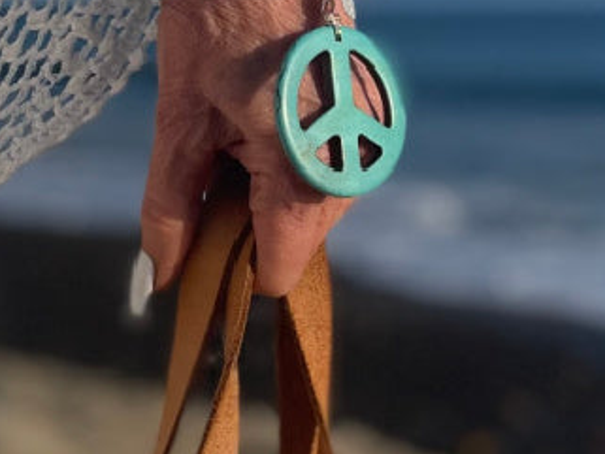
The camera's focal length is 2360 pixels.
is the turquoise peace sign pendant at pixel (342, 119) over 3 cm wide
yes

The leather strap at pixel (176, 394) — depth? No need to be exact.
74 cm

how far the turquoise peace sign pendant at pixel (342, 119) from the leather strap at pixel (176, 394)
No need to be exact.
12 cm

